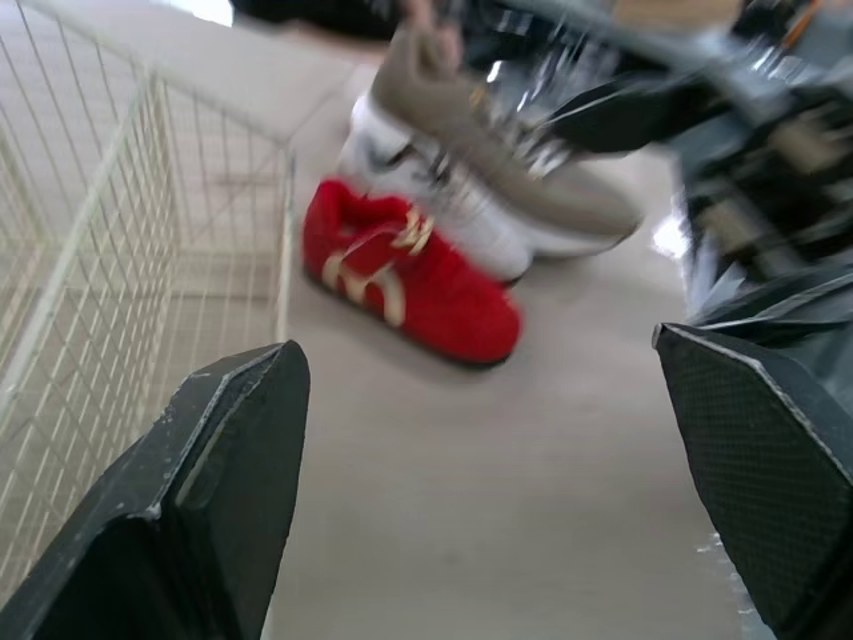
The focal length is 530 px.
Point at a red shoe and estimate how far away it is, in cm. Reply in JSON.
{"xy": [375, 252], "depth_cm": 33.7}
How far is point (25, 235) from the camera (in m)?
0.321
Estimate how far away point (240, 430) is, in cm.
6.5
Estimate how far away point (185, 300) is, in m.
0.321
